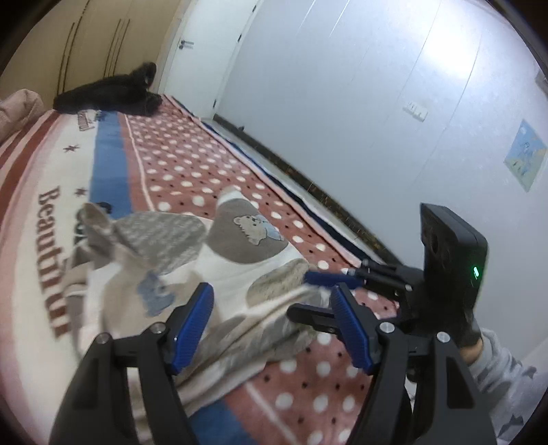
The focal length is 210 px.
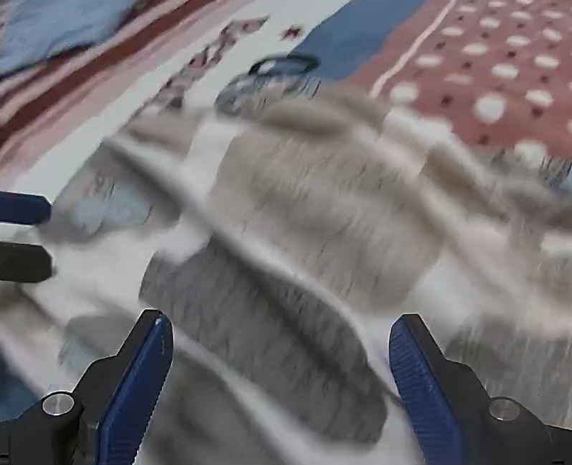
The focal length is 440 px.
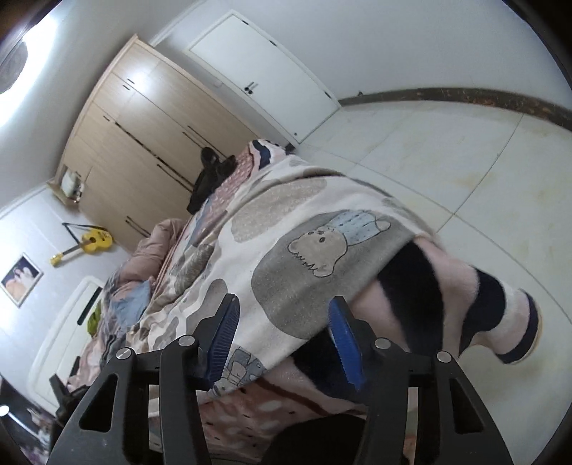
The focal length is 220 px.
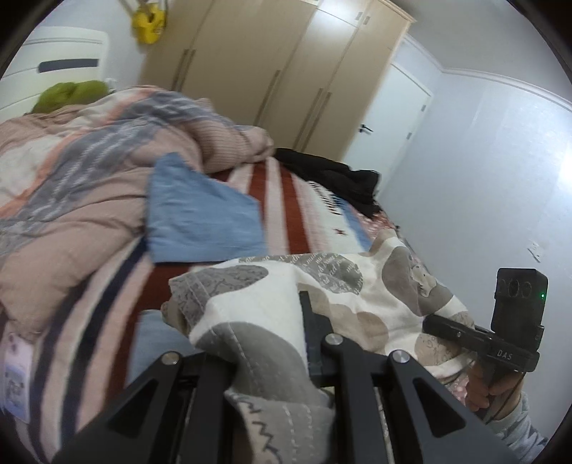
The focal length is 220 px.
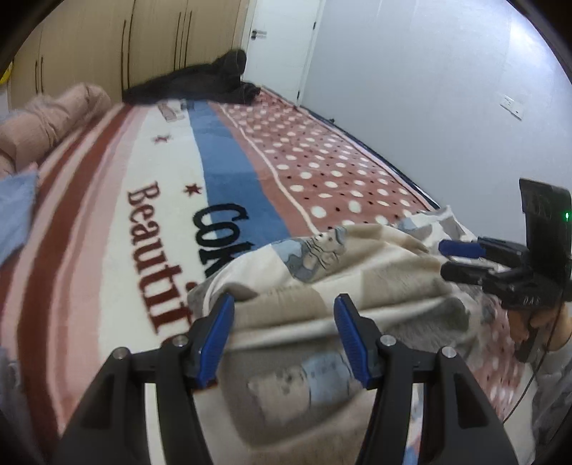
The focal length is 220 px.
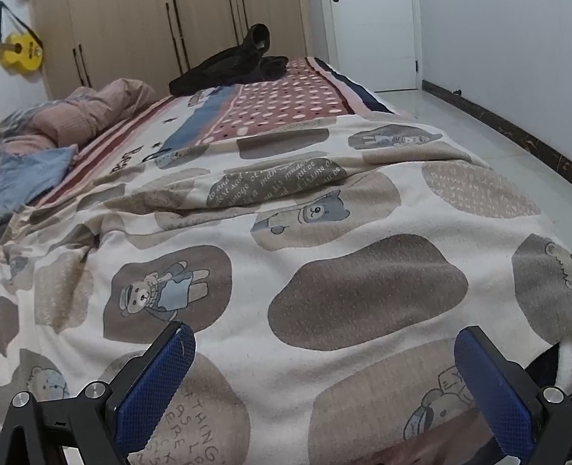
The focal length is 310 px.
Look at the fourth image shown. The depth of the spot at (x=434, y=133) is 203.0 cm.
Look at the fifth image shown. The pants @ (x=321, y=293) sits 15.3 cm from the camera.
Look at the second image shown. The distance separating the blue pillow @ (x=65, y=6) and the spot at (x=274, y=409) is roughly 73.9 cm.
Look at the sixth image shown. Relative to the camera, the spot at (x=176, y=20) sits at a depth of 166.0 cm.
